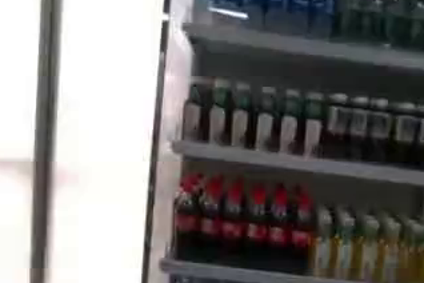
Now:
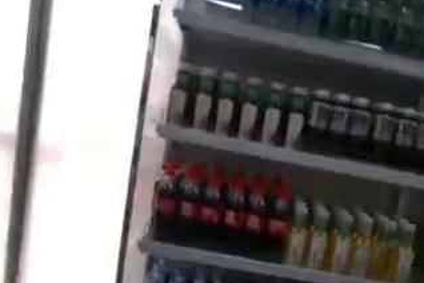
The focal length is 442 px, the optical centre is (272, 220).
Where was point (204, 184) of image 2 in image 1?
[223, 199]
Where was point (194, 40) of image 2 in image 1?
[204, 53]
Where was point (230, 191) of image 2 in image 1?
[250, 204]
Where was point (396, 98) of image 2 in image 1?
[416, 96]
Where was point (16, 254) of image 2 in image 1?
[40, 279]
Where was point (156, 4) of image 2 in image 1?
[165, 20]
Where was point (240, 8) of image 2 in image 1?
[247, 17]
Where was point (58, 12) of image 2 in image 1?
[67, 36]
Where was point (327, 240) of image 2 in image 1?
[353, 249]
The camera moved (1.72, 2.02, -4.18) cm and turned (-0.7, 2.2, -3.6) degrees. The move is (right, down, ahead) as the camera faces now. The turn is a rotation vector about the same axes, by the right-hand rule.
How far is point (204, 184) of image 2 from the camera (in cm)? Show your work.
Same point in image 1: (223, 199)
Lens distortion: small
Corrected for the turn = (223, 199) rotated by (0.7, -2.2, 3.6) degrees = (207, 190)
Parallax in y = 190 − 184 = 6 px, too small to triangulate
Depth by eye ≈ 139.1 cm
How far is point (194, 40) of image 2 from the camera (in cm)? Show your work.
Same point in image 1: (204, 53)
Lens distortion: small
Corrected for the turn = (204, 53) rotated by (0.7, -2.2, 3.6) degrees = (197, 41)
Parallax in x = 197 − 194 = 3 px, too small to triangulate
Depth by eye ≈ 154.7 cm
